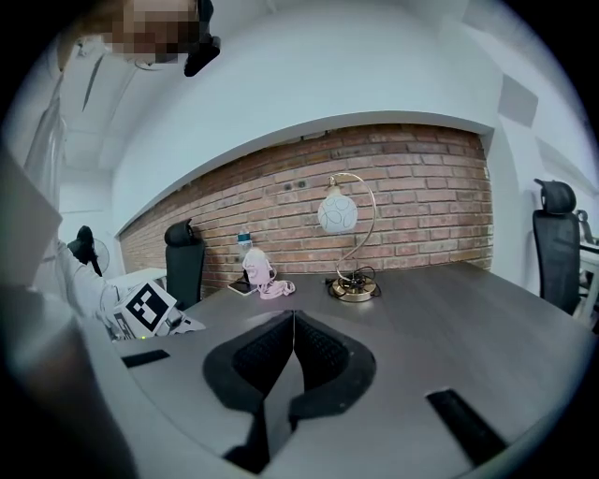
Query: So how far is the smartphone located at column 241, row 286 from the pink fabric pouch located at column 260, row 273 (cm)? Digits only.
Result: 11.7
